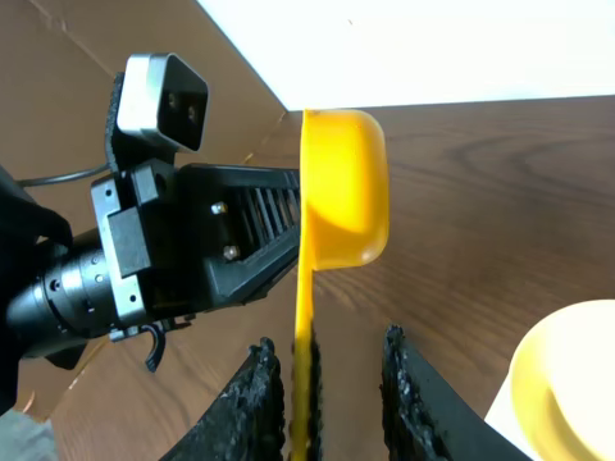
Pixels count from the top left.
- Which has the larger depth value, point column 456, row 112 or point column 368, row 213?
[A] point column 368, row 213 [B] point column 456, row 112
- B
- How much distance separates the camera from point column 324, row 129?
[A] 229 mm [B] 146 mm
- B
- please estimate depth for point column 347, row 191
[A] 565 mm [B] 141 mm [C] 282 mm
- B
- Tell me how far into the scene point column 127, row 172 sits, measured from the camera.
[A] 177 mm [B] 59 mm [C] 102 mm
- A
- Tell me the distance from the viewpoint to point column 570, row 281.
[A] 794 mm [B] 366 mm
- B
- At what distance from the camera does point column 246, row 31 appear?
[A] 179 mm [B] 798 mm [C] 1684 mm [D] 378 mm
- B
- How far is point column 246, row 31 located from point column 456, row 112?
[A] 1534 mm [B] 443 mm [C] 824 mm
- B
